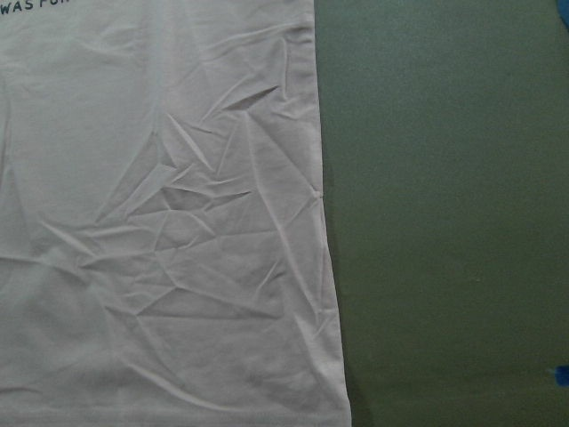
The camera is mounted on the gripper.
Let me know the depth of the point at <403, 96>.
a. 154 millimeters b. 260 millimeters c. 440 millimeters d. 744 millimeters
b.
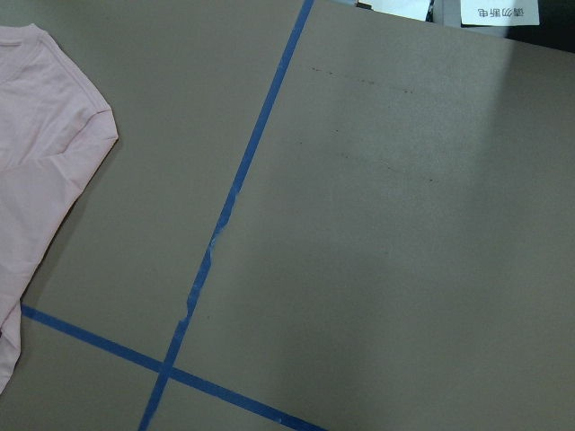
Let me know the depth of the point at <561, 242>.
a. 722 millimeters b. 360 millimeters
b.
